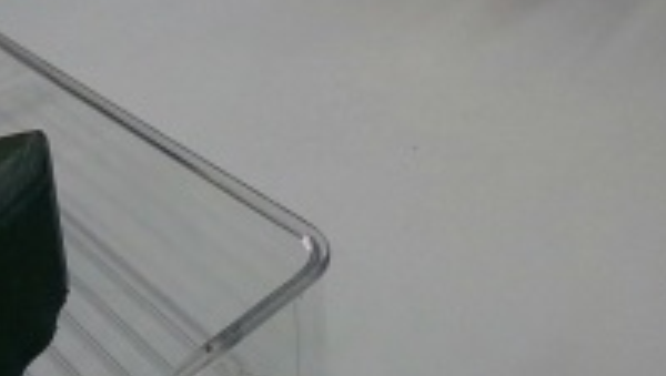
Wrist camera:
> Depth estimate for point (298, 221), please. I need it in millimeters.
I'd estimate 146 millimeters.
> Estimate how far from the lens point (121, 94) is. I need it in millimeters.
That's 333 millimeters.
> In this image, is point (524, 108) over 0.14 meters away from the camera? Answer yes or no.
Yes.
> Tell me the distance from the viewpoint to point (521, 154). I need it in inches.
Somewhere near 10.9 inches.
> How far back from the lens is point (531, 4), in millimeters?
Maybe 368 millimeters.
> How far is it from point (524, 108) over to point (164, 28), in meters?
They're about 0.195 meters apart.
